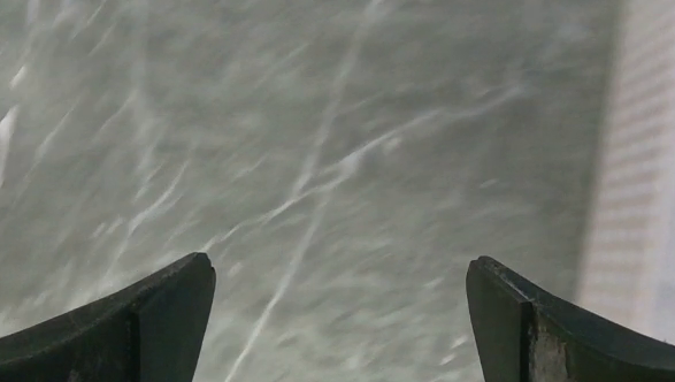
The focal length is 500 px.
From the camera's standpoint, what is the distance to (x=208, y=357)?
1.092ft

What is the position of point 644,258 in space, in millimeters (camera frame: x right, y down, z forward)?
(184, 40, 288)

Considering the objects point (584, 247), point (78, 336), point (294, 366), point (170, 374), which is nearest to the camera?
point (78, 336)

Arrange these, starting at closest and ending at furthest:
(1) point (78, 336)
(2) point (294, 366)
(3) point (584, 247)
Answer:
(1) point (78, 336)
(2) point (294, 366)
(3) point (584, 247)

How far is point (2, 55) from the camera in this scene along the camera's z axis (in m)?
0.34

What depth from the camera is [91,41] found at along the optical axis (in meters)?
0.35

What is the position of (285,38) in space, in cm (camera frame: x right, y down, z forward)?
(-3.7, -10.9, 36.3)

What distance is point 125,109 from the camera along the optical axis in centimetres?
34.8

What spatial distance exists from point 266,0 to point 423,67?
0.407 feet

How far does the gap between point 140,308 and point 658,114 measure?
1.077 ft

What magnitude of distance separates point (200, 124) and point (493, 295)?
0.914 feet

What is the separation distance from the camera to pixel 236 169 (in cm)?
34.9

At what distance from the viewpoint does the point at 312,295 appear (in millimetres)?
344

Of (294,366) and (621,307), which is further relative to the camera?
(294,366)

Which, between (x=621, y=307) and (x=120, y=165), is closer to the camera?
(x=621, y=307)

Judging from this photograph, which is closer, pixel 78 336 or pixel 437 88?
pixel 78 336

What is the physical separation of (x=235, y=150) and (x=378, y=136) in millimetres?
102

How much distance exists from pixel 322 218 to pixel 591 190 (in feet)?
0.67

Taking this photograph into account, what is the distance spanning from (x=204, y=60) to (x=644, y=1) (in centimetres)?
32.2

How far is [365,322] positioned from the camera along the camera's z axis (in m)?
0.34

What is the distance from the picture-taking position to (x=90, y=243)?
1.101 feet

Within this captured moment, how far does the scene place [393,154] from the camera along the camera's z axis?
0.36m

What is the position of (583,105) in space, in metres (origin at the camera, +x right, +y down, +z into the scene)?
(0.190, -0.066, 0.378)
